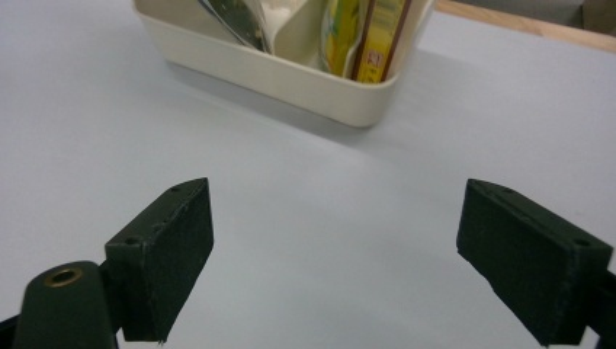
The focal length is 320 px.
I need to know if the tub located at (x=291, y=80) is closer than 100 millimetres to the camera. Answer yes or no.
No.
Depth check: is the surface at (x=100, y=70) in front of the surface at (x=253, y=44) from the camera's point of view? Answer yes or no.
No.
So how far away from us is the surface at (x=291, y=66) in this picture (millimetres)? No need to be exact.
212
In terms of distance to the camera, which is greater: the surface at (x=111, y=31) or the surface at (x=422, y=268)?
surface at (x=111, y=31)
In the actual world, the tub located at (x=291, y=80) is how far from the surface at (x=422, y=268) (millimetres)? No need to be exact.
151
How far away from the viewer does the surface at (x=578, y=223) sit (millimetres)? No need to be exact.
203
